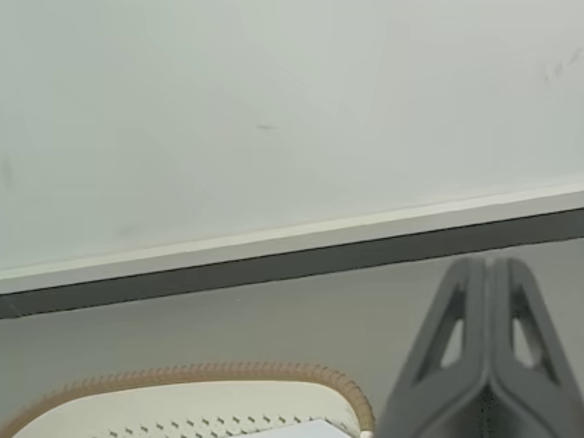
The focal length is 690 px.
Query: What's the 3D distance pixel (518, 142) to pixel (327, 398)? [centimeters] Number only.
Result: 31.9
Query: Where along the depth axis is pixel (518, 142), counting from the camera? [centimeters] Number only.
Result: 64.6
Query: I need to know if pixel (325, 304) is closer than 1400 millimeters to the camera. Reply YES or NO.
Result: YES
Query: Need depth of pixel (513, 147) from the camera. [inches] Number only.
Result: 25.6
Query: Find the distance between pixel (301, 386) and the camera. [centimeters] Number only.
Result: 50.4
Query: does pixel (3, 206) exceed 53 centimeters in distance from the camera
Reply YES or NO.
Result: YES
